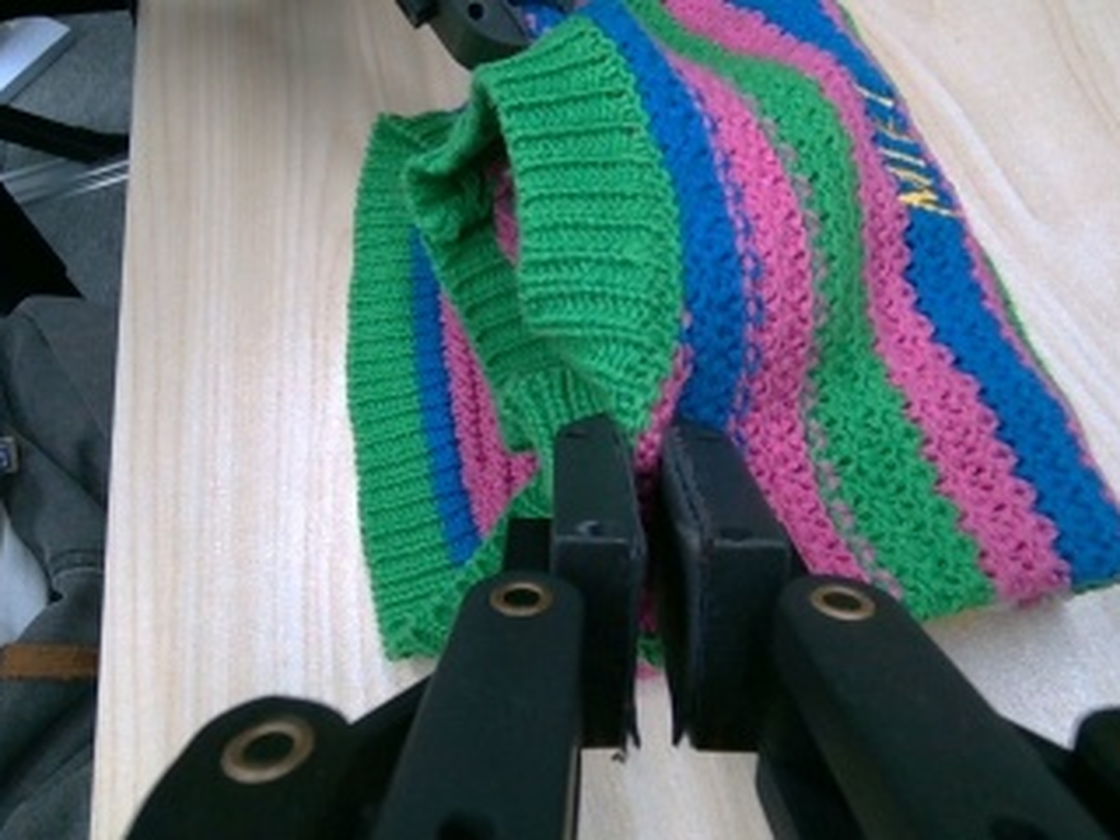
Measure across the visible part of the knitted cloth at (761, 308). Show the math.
Actual span: about 13.5 cm
Endpoints: (352, 340), (998, 290)
Apparent span = sqrt((998 - 352)^2 + (340 - 290)^2) = 648 px
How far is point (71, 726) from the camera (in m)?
0.267
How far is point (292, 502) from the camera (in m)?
0.175
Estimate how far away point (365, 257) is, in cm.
19.3
